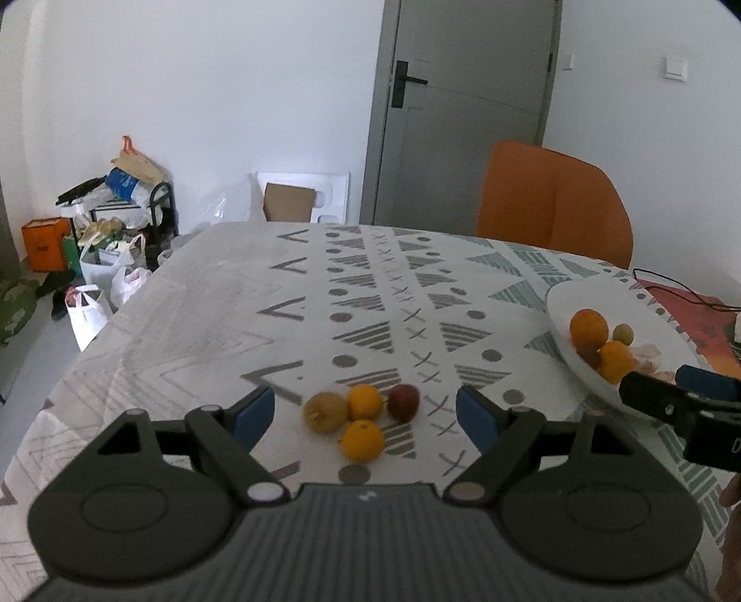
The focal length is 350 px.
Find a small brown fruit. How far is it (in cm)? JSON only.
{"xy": [402, 406], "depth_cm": 21.3}
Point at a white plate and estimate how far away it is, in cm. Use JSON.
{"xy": [603, 295], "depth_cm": 33.4}
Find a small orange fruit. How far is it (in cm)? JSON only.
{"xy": [361, 444], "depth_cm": 18.3}
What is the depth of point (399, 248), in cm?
43.7
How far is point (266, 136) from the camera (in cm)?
143.4
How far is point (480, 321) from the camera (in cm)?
31.3
